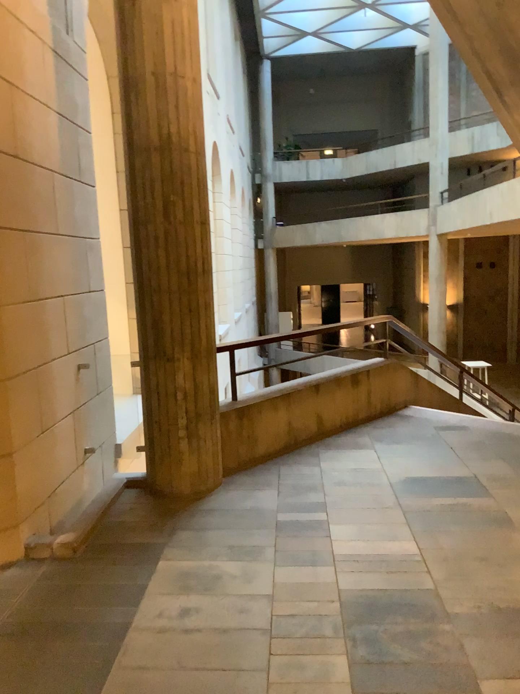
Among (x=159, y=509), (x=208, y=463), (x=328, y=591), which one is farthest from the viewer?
(x=208, y=463)

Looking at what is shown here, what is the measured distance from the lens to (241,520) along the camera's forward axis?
11.2 feet

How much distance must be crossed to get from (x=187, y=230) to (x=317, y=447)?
2.15 metres

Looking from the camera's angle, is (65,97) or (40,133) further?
(65,97)

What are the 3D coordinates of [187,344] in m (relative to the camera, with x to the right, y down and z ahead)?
(-0.46, 0.03, 3.69)

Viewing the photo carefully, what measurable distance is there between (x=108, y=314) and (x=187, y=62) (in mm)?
1981

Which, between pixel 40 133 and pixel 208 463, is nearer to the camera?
pixel 40 133

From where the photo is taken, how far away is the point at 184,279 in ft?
12.0

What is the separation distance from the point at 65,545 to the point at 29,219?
5.84ft

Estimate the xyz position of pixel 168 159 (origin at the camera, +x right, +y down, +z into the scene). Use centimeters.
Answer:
(-56, -110, 354)

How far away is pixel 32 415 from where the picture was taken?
3.18 m

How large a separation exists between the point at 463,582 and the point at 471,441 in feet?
6.89

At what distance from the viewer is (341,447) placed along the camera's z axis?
469cm

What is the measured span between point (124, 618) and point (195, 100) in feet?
9.47

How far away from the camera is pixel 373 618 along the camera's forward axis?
96.4 inches

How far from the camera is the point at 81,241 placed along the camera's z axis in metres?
3.98

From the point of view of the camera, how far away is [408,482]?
3877 millimetres

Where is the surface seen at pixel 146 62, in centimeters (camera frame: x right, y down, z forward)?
(-68, -166, 345)

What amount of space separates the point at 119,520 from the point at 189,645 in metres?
1.28

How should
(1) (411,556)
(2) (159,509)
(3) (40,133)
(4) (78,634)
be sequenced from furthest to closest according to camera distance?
(2) (159,509) → (3) (40,133) → (1) (411,556) → (4) (78,634)

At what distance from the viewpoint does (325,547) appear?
3.05 metres

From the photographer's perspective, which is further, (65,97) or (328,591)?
(65,97)

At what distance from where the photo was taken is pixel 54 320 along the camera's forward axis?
137 inches
